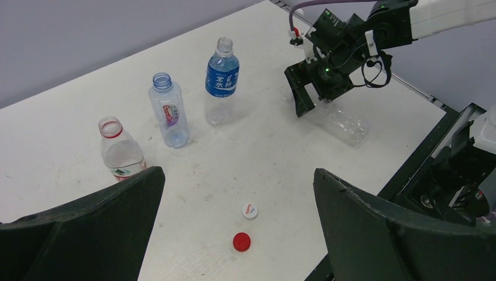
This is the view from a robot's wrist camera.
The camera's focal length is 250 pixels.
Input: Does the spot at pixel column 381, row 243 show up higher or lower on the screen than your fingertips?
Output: lower
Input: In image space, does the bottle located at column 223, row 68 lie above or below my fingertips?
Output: above
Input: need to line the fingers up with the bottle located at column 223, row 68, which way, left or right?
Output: left
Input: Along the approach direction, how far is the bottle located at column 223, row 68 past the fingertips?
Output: 0.318 meters
